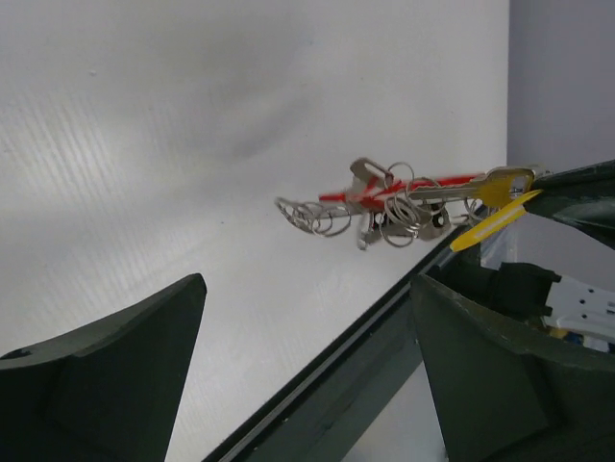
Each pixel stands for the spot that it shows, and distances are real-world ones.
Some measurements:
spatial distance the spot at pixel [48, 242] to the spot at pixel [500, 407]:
24 centimeters
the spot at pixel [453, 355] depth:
11 centimeters
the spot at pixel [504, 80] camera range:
65 centimeters
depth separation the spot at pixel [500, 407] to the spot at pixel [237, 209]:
22 centimeters
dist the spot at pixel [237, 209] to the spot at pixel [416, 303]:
20 centimeters
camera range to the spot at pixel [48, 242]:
22 centimeters
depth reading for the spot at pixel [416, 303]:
14 centimeters
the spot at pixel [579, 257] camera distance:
77 centimeters
